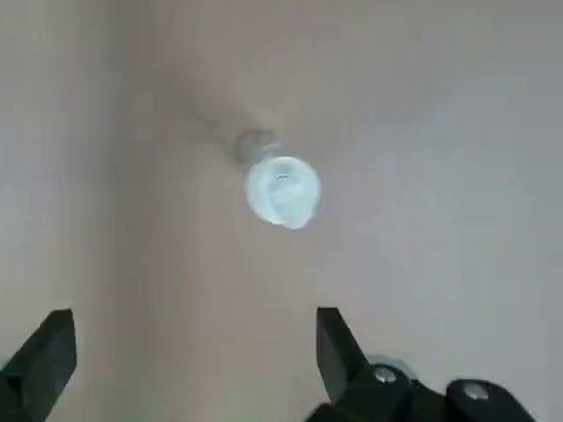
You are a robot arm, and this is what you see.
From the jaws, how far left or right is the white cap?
Right by 5.5 centimetres
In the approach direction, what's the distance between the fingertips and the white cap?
About 18.1 centimetres
